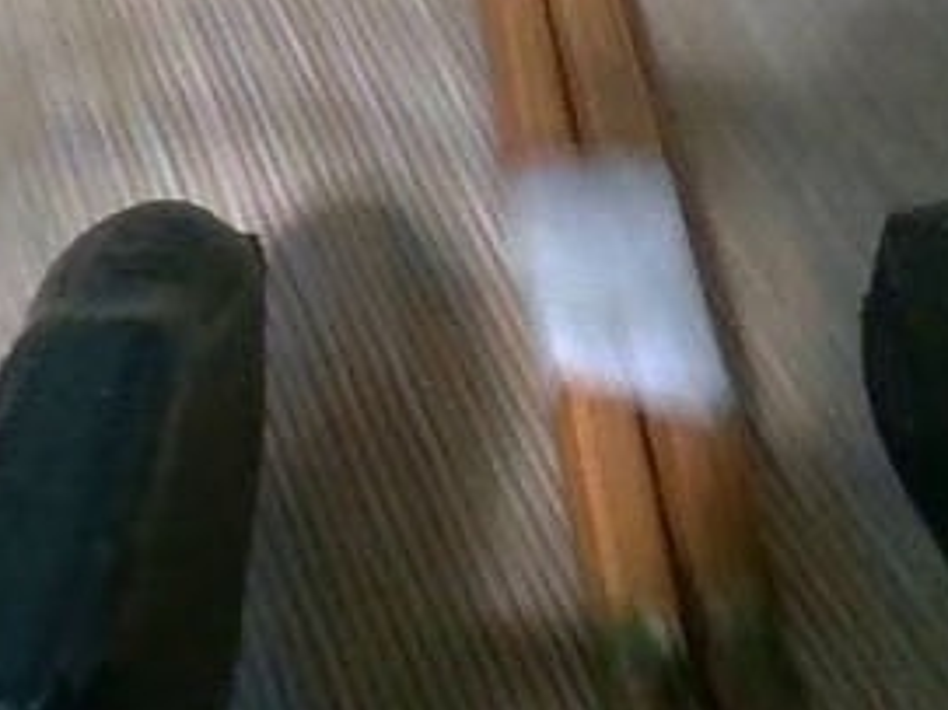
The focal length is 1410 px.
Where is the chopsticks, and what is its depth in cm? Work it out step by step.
Location: (578, 236)
Edges: (527, 302), (705, 267)
Apparent size = √((705 − 527)² + (302 − 267)²) = 181 px
True size ≈ 1.5 cm
Distance from the camera = focal length × true size / apparent size = 1410 × 1.5 / 181 = 11.7 cm
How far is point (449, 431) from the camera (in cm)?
10.9
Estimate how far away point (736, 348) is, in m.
0.112
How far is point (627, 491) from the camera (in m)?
0.101
